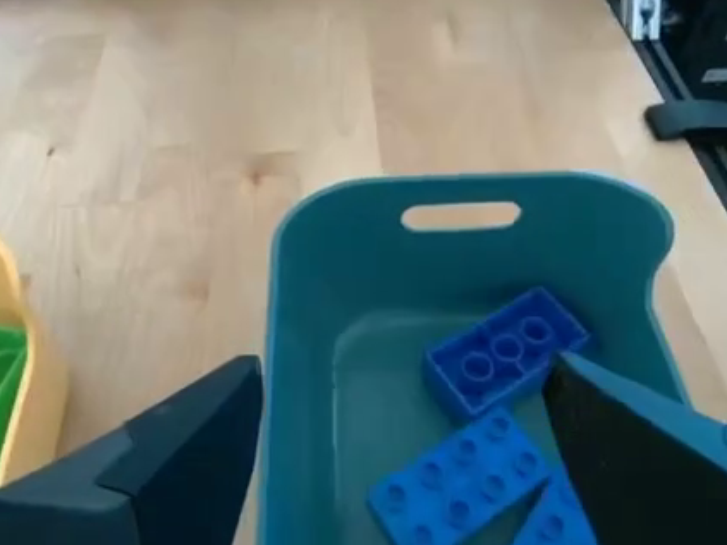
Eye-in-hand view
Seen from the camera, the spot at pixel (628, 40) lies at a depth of 39cm.
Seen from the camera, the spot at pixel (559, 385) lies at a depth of 10cm.
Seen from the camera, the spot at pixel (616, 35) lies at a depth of 40cm.
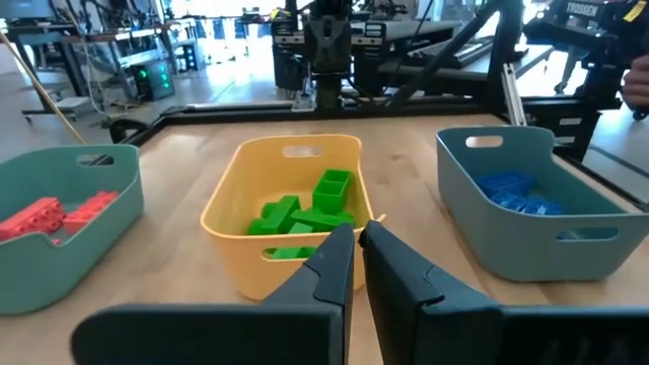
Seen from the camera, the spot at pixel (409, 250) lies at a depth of 8cm.
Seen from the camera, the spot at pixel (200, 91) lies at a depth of 466cm.
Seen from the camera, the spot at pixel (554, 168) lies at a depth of 38cm.
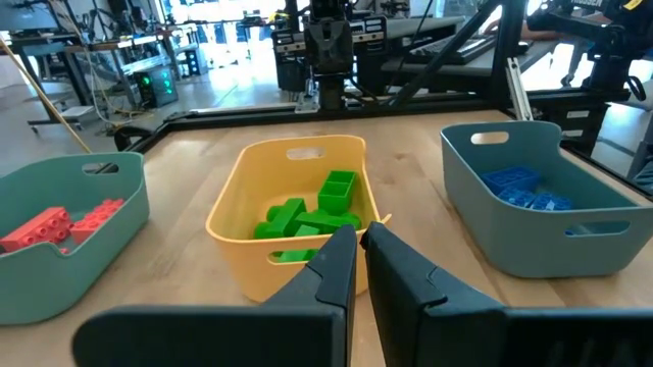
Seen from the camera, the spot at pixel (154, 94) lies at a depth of 450cm.
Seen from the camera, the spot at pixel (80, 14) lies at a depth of 394cm.
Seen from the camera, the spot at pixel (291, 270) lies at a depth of 25cm.
